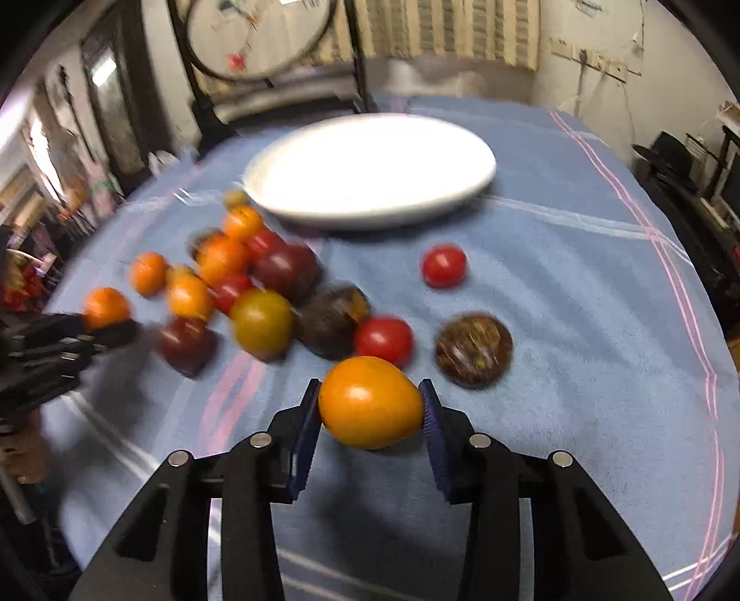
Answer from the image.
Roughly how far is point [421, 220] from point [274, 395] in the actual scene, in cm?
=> 16.9 cm
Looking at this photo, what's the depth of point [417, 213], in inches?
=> 7.7 in
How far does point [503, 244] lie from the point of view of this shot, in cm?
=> 19.8 cm
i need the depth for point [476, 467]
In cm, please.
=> 6.7 cm
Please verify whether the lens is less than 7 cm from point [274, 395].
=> no
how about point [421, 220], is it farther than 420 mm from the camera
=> no
